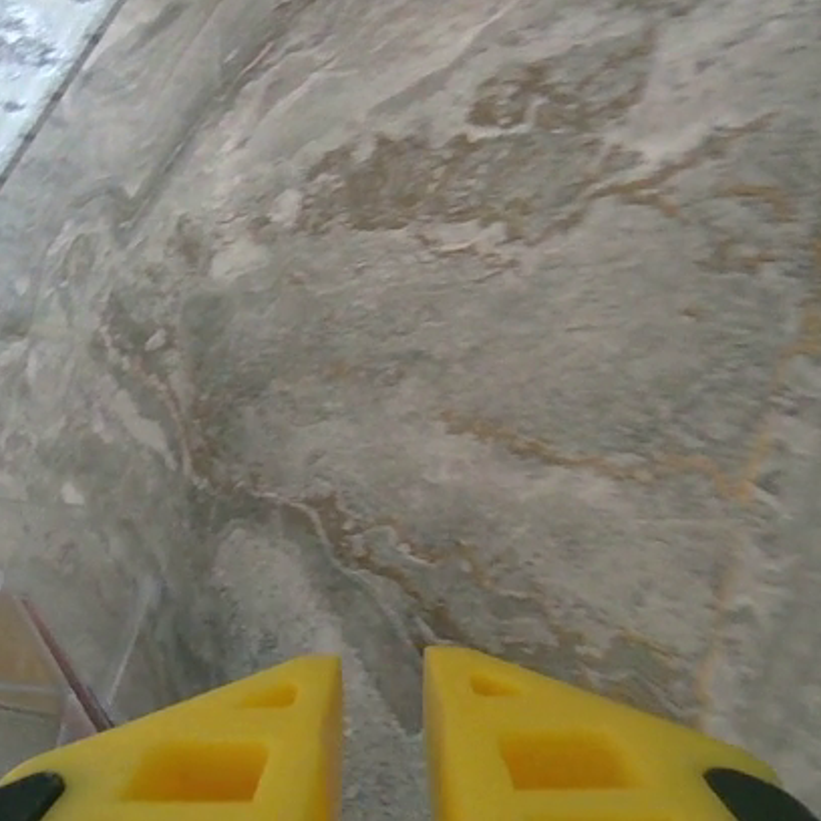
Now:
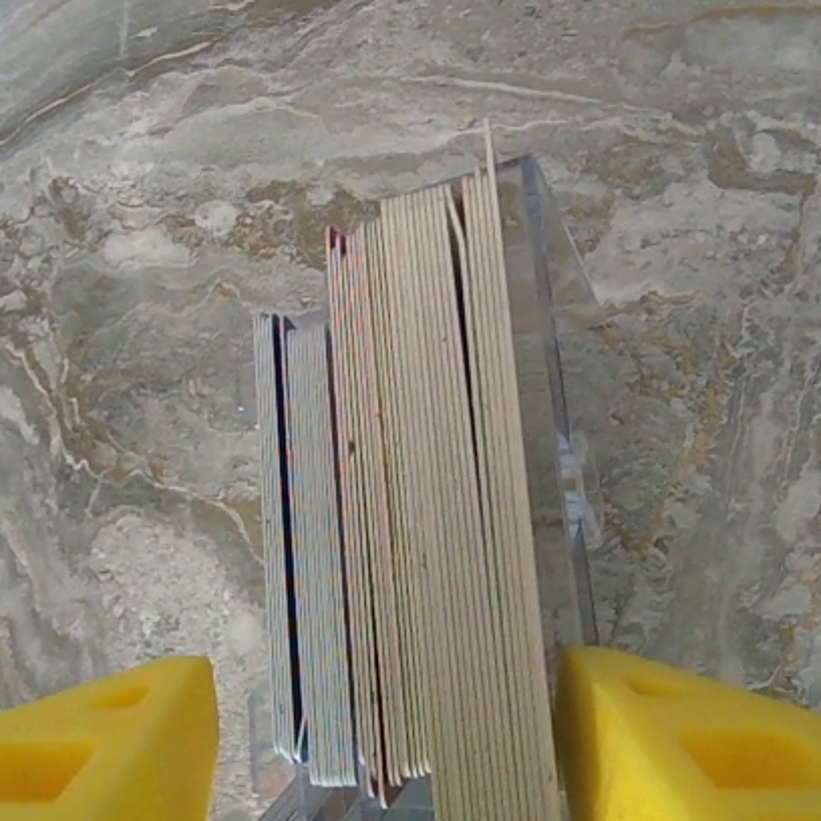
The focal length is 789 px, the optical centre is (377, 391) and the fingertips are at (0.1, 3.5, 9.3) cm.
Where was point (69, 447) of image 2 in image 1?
[195, 468]
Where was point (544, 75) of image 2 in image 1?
out of view
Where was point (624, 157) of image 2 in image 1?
out of view
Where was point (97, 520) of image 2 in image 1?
[216, 537]
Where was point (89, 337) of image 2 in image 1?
[204, 357]
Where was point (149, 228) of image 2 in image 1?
[240, 238]
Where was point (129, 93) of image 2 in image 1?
[222, 117]
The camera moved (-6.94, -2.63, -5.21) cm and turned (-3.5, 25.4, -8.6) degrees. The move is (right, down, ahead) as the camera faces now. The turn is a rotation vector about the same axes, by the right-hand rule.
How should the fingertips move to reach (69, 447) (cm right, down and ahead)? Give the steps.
Same point in image 1: (195, 468)
Lens distortion: small
Corrected for the turn = (195, 468) rotated by (3.5, -25.4, 8.6) degrees = (-254, 366)
Parallax in x = -254 - 69 = -323 px
Pixels from centre = -254 - 377 = -631 px
Depth = (focal length · move right - pixels from centre · move ahead) / parallax = (789 · (-6.94) - (-631) · (-5.21)) / (-323) = (-5475.66 - 3287.51) / (-323) = -8763.17 / (-323) = 27.1 cm
Right of the camera = (x - centre x) · depth / focal length = (69 - 377) · 27.1 / 789 = -10.6 cm
Down from the camera = (y - centre y) · depth / focal length = (447 - 391) · 27.1 / 789 = 1.9 cm
From the fingertips = (right, down, depth) - fingertips = (-10.6, 1.9, 27.1) - (0.1, 3.5, 9.3) = (-10.7, -1.6, 17.8) cm
Is that point where the fingertips would close? no
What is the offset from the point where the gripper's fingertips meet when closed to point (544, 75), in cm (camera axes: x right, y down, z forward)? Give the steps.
Same point in image 1: out of view, so can't triangulate
Depth by eye ≈ 23.0 cm
Right of the camera = (x - centre x) · depth / focal length = (544 - 377) · 23.0 / 789 = 4.9 cm
Down from the camera = (y - centre y) · depth / focal length = (75 - 391) · 23.0 / 789 = -9.2 cm
From the fingertips = (right, down, depth) - fingertips = (4.9, -9.2, 23.0) - (0.1, 3.5, 9.3) = (4.8, -12.7, 13.7) cm
Is that point where the fingertips would close? no
